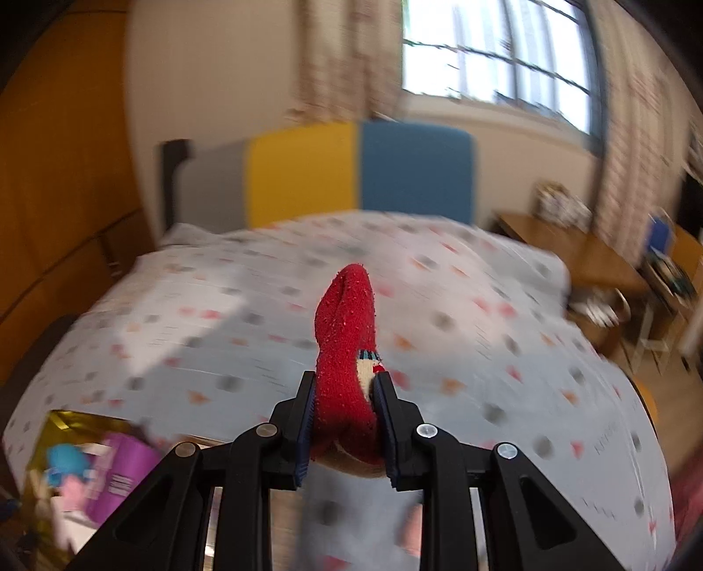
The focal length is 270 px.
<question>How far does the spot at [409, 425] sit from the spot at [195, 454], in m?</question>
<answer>0.067 m</answer>
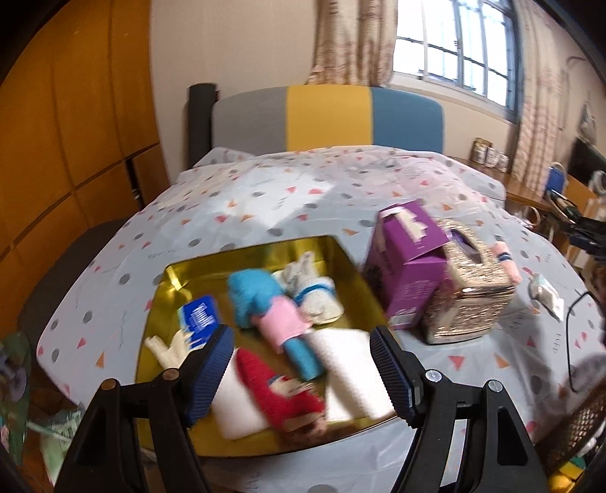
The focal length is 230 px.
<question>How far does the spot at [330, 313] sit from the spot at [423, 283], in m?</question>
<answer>0.114 m</answer>
